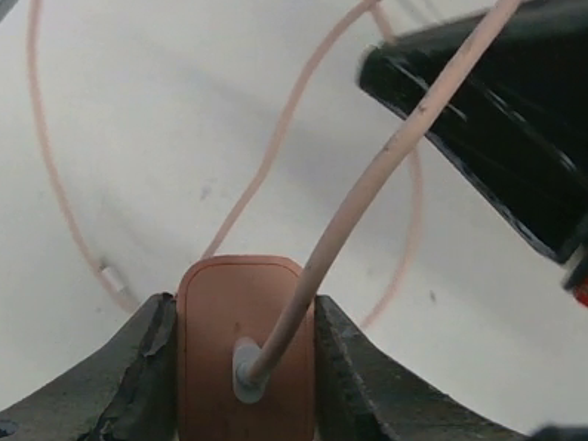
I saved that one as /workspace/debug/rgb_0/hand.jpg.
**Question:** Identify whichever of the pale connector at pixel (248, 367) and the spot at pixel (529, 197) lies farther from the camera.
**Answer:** spot at pixel (529, 197)

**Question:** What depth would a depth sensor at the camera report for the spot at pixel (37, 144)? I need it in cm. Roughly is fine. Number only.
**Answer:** 37

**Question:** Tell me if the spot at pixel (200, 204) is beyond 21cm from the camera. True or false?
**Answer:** True.

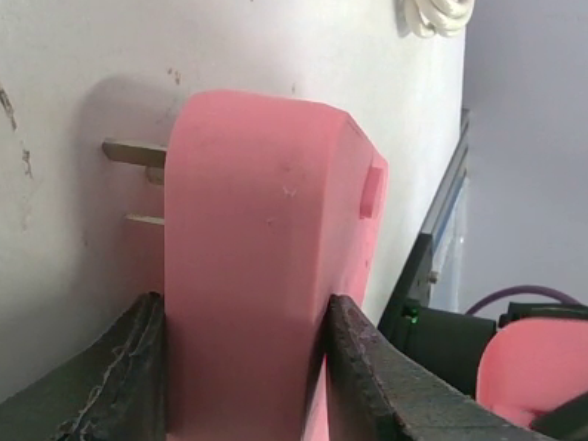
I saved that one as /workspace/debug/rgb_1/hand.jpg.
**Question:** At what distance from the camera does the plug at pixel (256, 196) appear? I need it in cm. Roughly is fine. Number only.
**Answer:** 11

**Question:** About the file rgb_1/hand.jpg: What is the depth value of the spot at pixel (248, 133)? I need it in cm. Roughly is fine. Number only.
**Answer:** 11

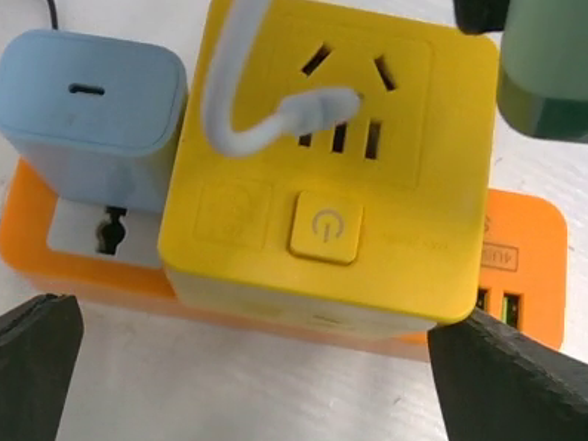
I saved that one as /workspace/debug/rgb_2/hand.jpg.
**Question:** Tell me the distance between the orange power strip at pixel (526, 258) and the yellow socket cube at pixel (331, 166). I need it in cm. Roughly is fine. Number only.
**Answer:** 8

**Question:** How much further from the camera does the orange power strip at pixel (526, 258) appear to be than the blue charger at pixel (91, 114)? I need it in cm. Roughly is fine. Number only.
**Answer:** 4

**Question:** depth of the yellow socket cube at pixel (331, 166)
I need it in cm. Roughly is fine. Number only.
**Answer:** 13

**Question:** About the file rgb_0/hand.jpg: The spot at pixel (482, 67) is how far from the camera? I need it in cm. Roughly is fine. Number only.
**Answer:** 17

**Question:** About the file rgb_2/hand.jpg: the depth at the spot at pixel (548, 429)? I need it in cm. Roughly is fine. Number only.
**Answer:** 9

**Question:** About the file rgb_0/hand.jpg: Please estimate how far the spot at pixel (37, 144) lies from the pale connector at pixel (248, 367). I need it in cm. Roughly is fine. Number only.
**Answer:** 30

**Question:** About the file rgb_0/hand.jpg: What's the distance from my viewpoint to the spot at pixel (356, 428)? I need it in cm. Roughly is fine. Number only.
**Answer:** 8

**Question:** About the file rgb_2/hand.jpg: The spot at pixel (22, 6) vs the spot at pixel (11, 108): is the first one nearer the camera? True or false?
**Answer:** False.

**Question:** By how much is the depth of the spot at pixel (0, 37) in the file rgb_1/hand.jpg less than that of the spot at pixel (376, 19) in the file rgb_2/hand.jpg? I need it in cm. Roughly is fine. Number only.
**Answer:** 3

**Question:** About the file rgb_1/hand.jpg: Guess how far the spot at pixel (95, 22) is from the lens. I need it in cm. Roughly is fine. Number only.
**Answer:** 12

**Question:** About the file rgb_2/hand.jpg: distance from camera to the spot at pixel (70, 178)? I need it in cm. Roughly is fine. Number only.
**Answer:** 15

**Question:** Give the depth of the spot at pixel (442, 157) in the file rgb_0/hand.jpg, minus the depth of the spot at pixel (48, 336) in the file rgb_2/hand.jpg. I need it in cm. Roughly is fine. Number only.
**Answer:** 25

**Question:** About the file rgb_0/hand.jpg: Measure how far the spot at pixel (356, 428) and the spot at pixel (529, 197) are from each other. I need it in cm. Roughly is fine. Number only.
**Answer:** 11

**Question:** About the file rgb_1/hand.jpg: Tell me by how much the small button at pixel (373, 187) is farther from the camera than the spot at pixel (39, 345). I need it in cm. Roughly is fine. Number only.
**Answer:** 4

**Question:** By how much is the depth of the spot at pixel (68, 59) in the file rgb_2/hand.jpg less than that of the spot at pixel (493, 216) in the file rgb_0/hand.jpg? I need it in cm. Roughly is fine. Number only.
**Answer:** 23

